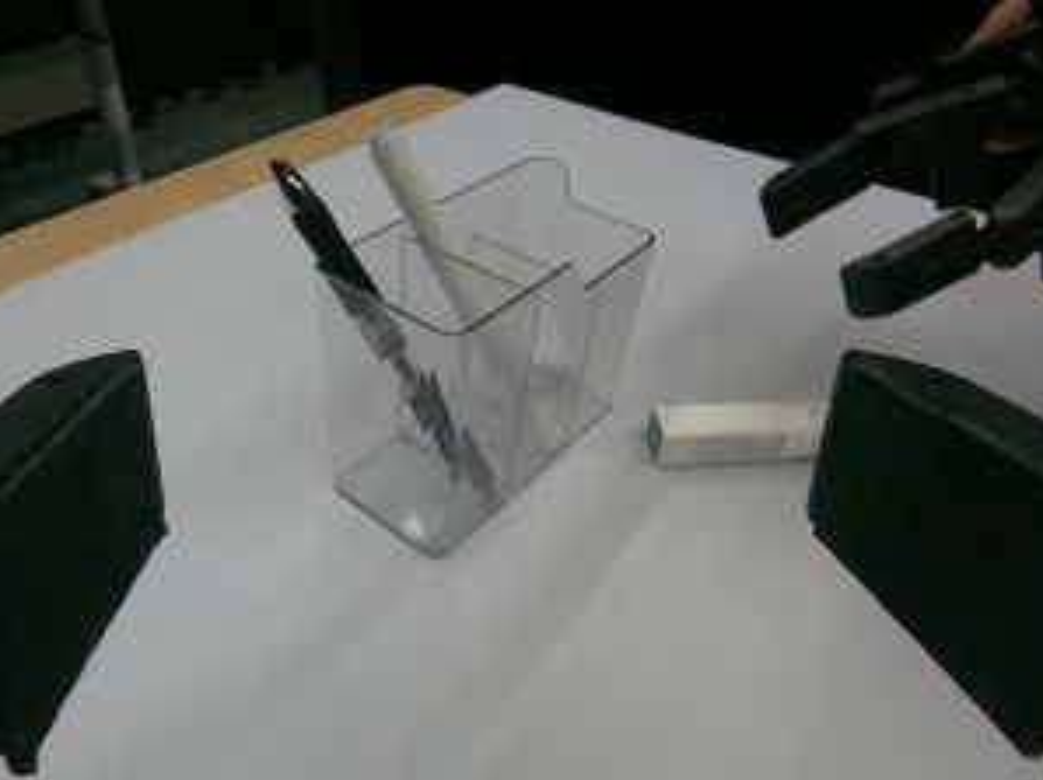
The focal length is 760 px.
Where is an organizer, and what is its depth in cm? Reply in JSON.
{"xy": [519, 362], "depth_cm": 25.2}
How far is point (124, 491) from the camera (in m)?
0.09
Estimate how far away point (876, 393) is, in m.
0.09
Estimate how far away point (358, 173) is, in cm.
53.9
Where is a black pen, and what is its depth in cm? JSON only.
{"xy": [313, 222], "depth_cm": 23.2}
